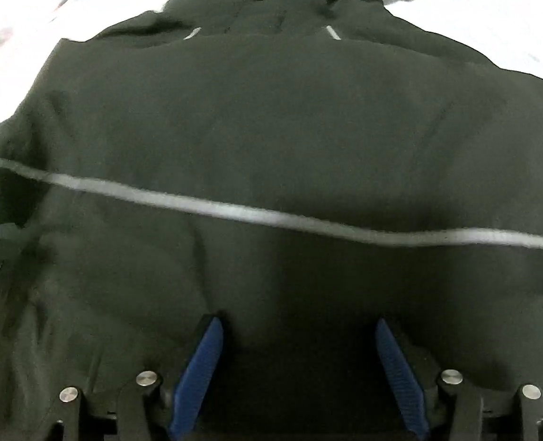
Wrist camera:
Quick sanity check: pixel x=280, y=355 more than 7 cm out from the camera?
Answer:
yes
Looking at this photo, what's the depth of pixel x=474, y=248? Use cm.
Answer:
It's 11.9 cm away.
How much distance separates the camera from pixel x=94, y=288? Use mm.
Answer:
The camera is 149 mm from pixel x=94, y=288.
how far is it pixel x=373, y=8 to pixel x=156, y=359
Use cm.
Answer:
The distance is about 31.8 cm.
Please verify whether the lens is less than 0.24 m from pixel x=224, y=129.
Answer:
yes
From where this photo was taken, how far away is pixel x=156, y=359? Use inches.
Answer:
Pixel x=156, y=359 sits about 4.9 in away.
